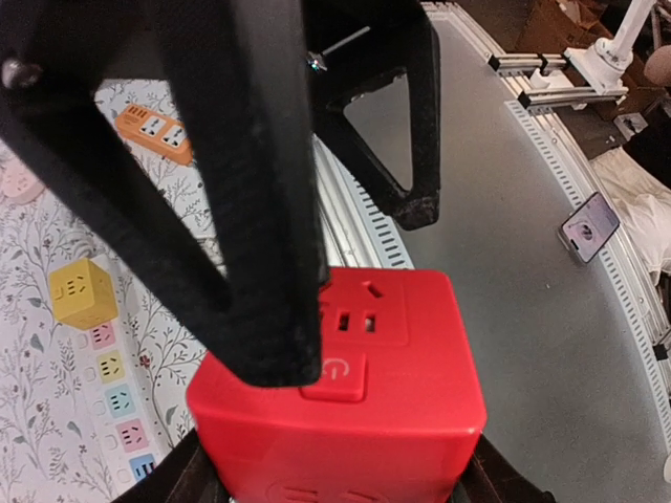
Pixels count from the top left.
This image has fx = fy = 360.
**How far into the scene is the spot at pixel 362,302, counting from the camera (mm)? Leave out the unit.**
89

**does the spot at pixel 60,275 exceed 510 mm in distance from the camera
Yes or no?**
no

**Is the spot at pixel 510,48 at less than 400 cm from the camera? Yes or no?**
yes

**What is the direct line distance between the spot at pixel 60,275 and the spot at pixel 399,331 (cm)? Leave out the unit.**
40.0

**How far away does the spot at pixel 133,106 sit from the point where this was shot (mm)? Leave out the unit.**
490

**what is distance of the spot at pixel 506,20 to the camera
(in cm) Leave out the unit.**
204.0

